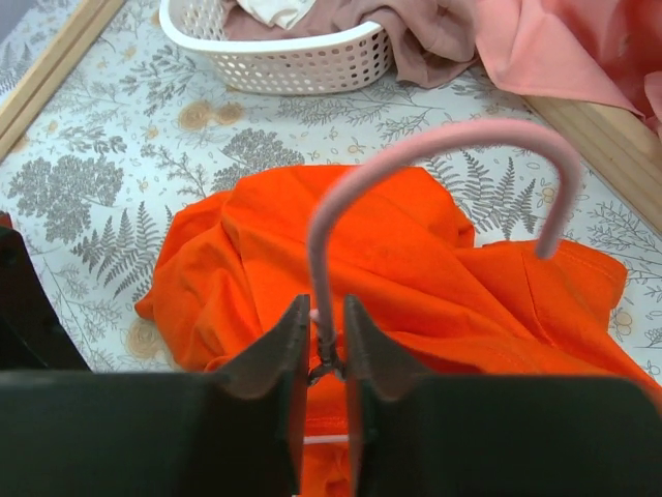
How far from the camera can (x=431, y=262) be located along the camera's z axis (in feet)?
0.86

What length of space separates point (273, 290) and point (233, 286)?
4.0cm

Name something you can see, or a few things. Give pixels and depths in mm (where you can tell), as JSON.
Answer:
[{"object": "shirt", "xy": [434, 259], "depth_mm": 264}, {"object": "hook", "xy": [455, 139]}]

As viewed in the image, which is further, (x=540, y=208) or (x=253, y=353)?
(x=540, y=208)

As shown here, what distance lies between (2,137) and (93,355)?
0.31 m

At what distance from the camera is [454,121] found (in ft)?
1.21

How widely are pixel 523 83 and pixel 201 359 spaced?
326mm

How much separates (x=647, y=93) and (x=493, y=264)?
172mm

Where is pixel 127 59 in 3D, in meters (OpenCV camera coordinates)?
(-0.253, -0.240, 0.500)

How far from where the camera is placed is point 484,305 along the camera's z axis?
25.2 centimetres

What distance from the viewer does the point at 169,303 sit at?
1.104 feet

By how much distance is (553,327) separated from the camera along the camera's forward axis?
0.817 ft

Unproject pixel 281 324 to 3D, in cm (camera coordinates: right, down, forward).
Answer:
(-1.4, 2.0, 11.1)

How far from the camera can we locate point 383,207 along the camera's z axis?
29.1 centimetres

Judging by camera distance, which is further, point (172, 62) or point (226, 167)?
point (172, 62)

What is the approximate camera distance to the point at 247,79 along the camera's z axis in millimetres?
398

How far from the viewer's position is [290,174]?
0.33 m

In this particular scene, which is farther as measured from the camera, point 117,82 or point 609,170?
point 117,82
